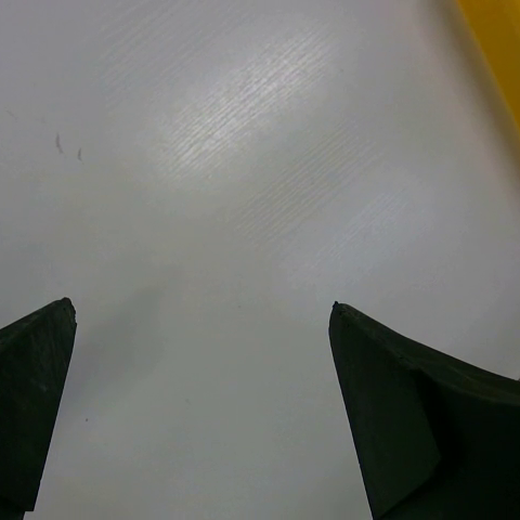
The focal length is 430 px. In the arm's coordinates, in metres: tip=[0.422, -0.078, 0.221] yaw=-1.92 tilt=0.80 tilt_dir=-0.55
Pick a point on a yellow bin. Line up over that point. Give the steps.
Yellow bin: at (512, 29)
Where the gripper would land: (166, 261)
Offset right in the picture ≈ 0.287 m
Offset up in the picture ≈ 0.189 m
Picture right, in the arm's axes = (cos(yaw), sin(yaw)) = (cos(-1.92), sin(-1.92)) = (-0.342, -0.940)
Picture up, in the arm's axes = (-sin(yaw), cos(yaw)) = (0.940, -0.342)
Move = offset right · picture right + offset up · picture up = 0.287 · (-0.342, -0.940) + 0.189 · (0.940, -0.342) = (0.080, -0.334) m
Target = tip + move = (0.422, -0.078) + (0.080, -0.334) = (0.502, -0.412) m
Length of the move = √(0.080² + (-0.334)²) = 0.343 m
Lined up before moving (within 0.02 m)? 0.343 ≥ 0.02, so no
